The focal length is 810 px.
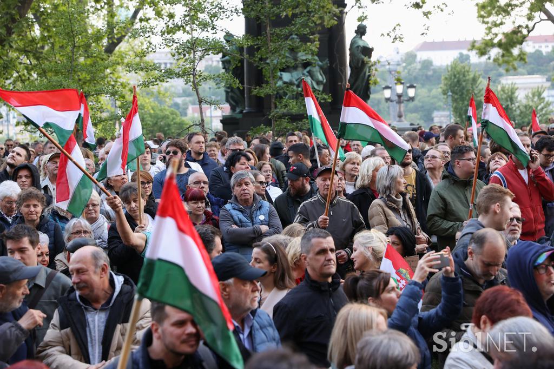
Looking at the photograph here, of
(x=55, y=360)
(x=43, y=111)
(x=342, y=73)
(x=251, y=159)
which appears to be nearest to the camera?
(x=55, y=360)

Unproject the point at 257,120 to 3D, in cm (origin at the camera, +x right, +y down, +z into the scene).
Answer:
(-52, -173, 2192)

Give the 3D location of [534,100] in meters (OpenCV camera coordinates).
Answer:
(22.75, -7.44, 71.69)

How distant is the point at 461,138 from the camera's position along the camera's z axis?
1230 cm

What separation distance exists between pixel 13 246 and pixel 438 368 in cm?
380

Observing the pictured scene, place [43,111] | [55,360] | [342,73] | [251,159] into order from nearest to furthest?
[55,360]
[43,111]
[251,159]
[342,73]

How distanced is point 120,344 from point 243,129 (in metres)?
16.8

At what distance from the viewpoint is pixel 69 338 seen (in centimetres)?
532

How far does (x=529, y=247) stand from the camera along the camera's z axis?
544cm

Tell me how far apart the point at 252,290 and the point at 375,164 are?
4.55 m

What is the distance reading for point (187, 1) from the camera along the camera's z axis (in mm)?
15297

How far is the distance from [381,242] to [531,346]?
10.0 ft

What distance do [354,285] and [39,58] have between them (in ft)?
62.4

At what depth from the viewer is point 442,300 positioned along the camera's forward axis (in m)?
5.42

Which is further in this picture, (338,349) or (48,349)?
(48,349)

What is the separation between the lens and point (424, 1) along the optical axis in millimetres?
15961

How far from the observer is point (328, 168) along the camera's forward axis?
8.69 metres

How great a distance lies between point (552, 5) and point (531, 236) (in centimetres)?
1714

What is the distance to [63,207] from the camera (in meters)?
7.89

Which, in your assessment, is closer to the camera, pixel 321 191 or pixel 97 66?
pixel 321 191

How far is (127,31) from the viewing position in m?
23.0

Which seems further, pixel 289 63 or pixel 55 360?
pixel 289 63

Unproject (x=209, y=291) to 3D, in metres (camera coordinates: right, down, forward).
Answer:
(-0.33, 0.52, 3.92)
